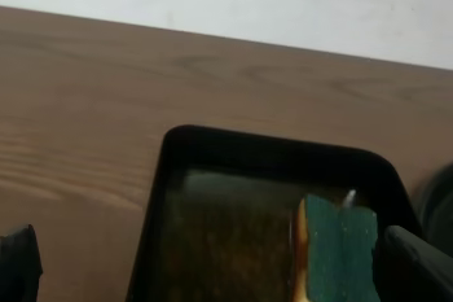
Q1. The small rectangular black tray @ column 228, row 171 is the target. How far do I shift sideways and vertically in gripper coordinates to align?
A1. 0.7 in right; 5.5 in down

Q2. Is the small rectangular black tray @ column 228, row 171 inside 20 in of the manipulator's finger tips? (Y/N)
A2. Y

